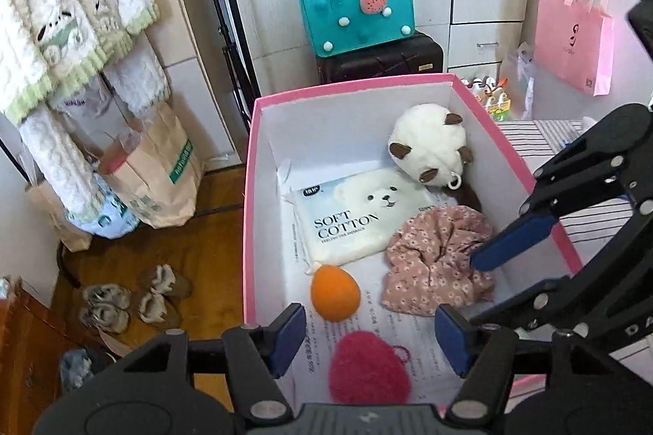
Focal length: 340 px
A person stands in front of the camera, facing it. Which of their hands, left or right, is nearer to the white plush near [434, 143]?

Left

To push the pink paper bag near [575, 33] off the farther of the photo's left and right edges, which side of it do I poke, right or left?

Right

